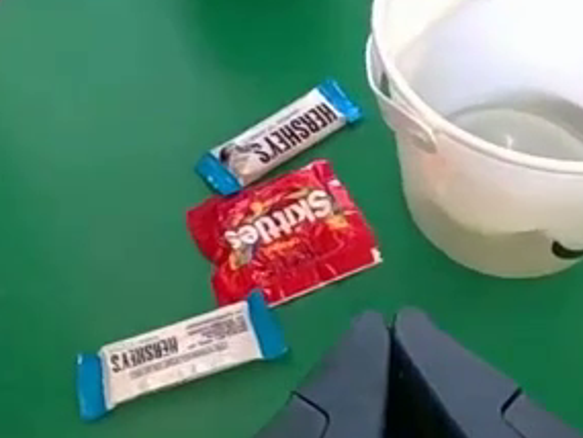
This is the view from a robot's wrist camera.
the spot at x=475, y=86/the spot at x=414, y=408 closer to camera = spot at x=414, y=408
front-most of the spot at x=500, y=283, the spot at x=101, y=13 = spot at x=500, y=283
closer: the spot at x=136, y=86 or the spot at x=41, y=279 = spot at x=41, y=279
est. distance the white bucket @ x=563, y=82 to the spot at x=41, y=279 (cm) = 29.0
